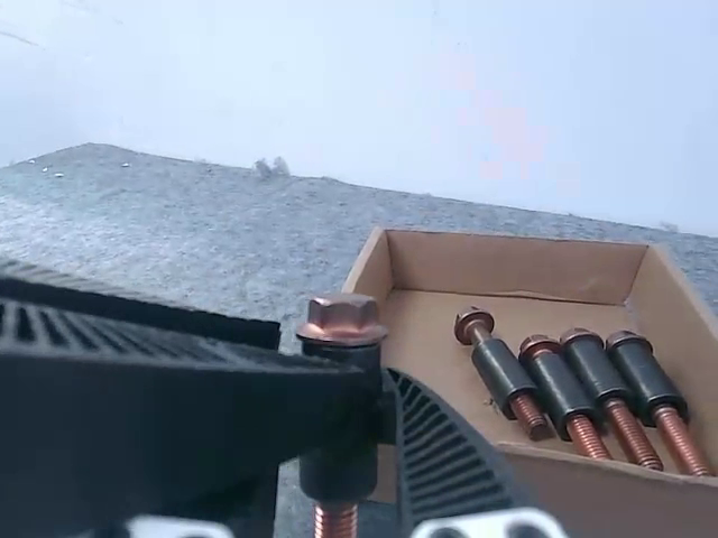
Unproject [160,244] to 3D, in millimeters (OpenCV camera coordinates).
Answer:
(-154, -18, 374)

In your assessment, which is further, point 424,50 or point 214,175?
point 214,175

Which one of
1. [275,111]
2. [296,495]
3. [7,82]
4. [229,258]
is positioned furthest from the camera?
[7,82]

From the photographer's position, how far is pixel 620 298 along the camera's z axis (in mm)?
278

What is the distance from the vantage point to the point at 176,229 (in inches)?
15.70

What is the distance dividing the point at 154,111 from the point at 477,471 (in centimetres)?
57.7

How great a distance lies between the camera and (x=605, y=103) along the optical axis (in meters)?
0.364

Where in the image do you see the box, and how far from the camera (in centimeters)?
[517,262], 27.9 centimeters

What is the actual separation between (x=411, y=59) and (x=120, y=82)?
0.345 metres

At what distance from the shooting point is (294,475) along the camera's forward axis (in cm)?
19.3

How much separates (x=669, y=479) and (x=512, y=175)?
305 millimetres

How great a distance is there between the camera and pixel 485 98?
0.399 meters

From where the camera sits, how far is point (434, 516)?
3.02 inches

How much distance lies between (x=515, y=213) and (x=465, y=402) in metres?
0.230

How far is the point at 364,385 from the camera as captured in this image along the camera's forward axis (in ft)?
0.371

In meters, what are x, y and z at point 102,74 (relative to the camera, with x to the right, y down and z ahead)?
(-0.299, -0.219, 0.567)

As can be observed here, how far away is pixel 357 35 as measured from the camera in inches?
16.57

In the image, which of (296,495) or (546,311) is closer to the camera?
(296,495)
